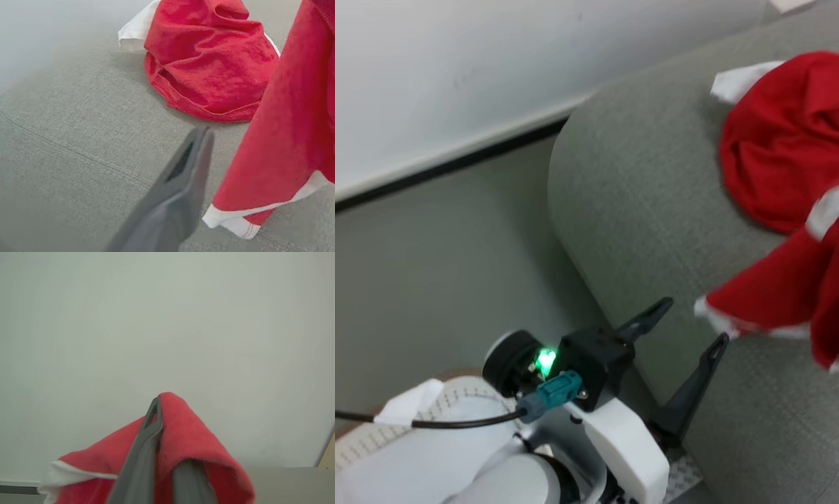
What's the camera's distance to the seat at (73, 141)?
That's 41.0 centimetres.
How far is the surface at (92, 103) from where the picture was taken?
About 43.4 centimetres.
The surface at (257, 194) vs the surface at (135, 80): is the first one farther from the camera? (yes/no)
no
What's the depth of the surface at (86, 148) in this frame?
40.3 centimetres from the camera.
